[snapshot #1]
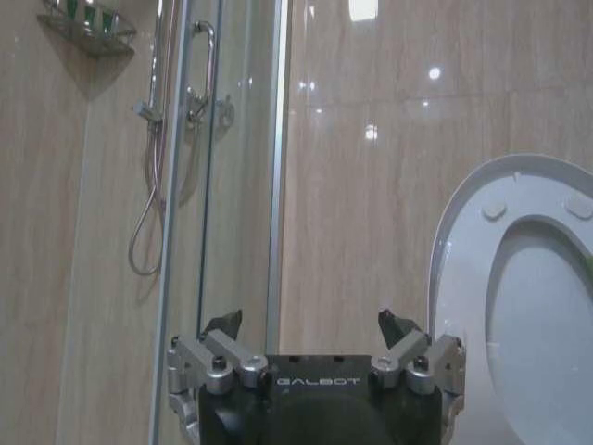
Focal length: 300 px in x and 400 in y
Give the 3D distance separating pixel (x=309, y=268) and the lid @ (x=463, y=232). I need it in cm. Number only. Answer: 47.1
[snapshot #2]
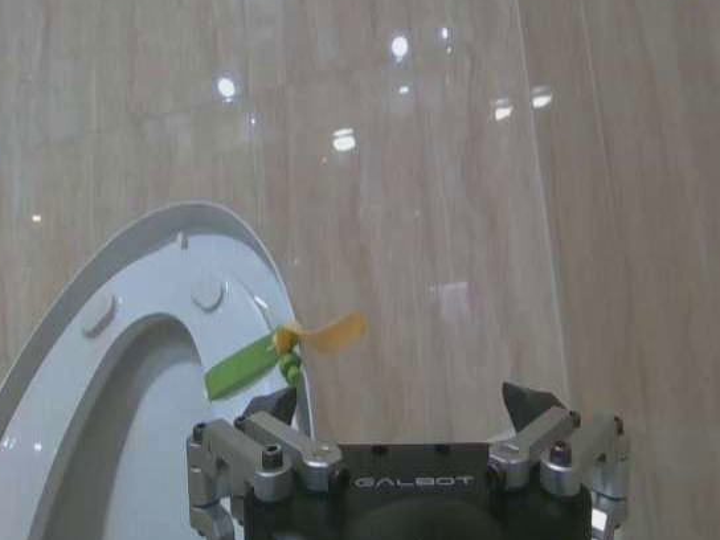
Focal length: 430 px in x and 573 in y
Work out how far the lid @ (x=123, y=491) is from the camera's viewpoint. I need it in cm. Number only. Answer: 46.5
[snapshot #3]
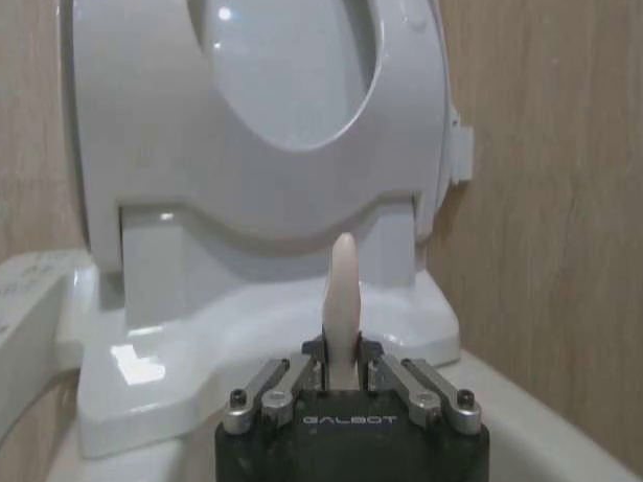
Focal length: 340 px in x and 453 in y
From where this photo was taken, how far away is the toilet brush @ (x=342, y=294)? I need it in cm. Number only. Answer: 17.5
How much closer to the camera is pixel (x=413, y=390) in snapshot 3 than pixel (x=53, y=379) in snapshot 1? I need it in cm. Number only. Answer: 98.1
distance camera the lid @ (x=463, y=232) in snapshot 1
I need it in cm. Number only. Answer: 57.9
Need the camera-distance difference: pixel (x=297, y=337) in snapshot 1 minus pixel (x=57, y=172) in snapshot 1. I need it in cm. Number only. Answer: -19.2
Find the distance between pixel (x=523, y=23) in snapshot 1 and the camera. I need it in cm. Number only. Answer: 83.3
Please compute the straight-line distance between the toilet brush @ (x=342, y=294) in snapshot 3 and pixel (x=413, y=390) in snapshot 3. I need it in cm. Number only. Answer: 5.7
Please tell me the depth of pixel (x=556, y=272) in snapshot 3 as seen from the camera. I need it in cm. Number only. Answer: 55.9
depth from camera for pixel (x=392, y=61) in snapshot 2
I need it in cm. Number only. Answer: 73.2
